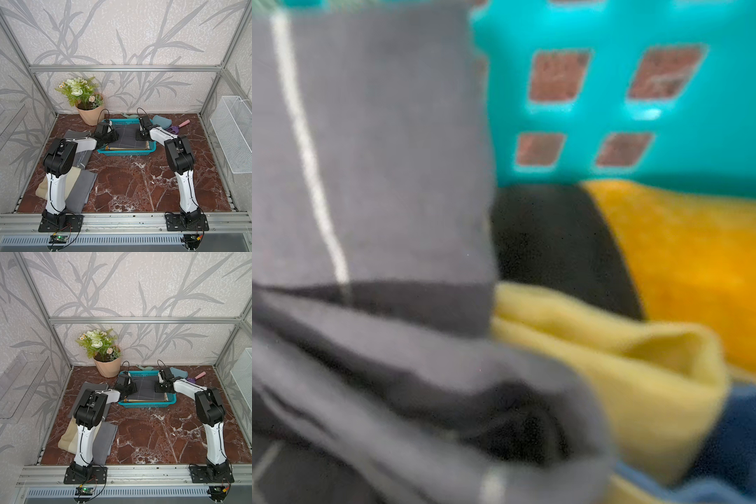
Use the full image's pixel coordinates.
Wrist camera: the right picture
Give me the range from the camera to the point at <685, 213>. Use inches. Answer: 4.4
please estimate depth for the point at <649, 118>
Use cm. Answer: 9.9
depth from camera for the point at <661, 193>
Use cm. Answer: 11.5
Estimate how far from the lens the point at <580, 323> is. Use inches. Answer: 3.6
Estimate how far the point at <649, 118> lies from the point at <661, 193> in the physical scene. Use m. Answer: 0.021
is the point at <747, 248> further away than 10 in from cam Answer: No
